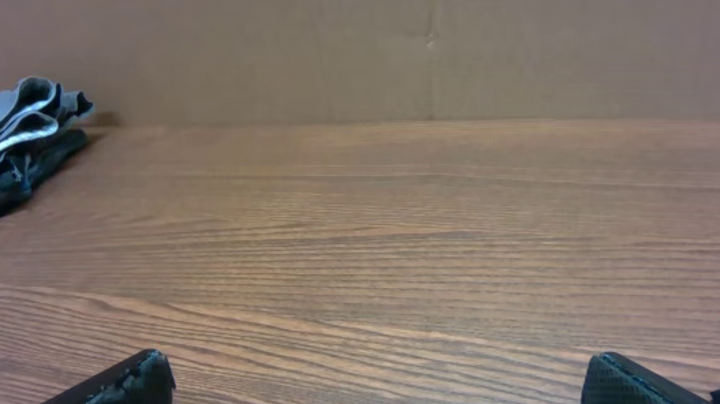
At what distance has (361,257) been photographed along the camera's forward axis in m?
0.388

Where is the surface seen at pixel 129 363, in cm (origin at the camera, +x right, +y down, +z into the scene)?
(-4.3, 3.0, 8.3)

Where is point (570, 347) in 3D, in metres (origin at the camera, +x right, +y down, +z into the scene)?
(0.137, 0.095, 0.280)

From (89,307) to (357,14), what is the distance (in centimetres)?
44.0

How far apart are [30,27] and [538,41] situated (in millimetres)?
748

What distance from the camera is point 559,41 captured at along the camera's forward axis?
523 millimetres

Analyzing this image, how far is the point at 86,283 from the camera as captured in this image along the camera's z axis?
41.4cm

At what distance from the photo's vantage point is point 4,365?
1.118 feet

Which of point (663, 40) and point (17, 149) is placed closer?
point (663, 40)

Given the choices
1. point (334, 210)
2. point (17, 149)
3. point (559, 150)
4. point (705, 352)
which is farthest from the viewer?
point (17, 149)

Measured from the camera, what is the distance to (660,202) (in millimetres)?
393

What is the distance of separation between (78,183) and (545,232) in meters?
0.584

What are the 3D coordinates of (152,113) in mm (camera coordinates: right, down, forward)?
(-341, -145, 745)

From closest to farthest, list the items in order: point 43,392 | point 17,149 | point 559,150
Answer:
point 43,392 < point 559,150 < point 17,149

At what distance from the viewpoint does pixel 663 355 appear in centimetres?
26.4

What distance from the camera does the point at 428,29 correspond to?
1.820 ft

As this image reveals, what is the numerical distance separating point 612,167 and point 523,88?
16.6 centimetres

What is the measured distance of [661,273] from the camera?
1.055ft

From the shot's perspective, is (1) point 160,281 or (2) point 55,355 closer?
(2) point 55,355

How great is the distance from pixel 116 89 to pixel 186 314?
52.8cm

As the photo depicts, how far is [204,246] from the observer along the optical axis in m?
0.437

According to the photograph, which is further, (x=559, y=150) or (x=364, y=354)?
(x=559, y=150)

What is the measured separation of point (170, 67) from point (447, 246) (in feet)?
1.733
